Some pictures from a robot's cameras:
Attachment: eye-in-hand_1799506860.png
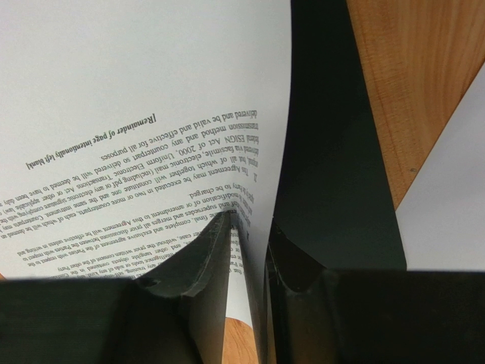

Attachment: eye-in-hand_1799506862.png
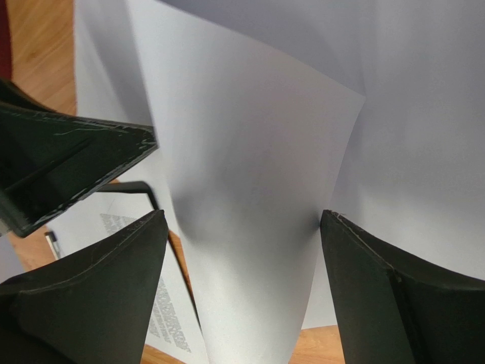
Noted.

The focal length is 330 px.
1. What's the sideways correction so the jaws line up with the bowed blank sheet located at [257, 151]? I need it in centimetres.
0.7cm to the right.
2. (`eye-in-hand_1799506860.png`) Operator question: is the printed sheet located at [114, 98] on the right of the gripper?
No.
